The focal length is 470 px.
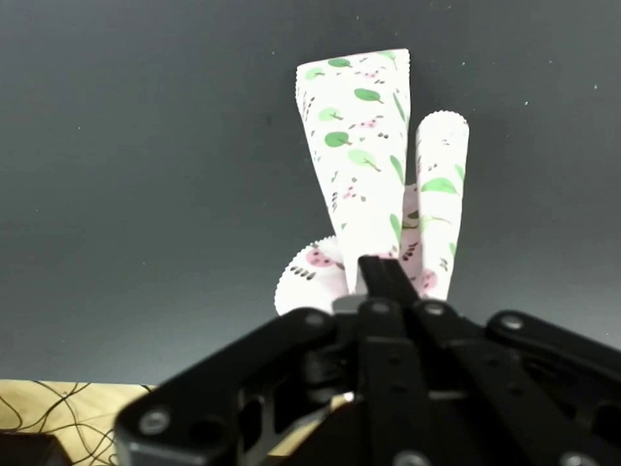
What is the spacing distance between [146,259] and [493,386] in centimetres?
43.4

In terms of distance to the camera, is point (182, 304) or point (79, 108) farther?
point (182, 304)

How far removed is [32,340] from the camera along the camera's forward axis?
563 mm

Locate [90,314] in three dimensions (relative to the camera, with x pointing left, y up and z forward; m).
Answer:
(0.248, -0.092, 0.529)

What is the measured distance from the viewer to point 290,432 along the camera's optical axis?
0.372 feet

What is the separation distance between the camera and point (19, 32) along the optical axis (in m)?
0.36

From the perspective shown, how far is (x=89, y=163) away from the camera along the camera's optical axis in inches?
16.49

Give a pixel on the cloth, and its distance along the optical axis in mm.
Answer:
[363,142], 281 mm

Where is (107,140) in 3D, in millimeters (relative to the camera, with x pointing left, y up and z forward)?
(175, 80, 404)

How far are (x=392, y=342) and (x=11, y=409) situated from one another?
2.37 metres

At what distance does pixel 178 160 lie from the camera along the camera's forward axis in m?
0.41

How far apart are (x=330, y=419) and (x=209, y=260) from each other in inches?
15.40

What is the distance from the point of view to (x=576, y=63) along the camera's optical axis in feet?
1.11

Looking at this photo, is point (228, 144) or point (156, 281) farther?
point (156, 281)

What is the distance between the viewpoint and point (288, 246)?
0.45m

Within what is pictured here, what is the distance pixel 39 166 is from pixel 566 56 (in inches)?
17.27

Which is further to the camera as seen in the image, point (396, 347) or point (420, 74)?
point (420, 74)

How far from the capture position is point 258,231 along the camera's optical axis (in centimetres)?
44.3
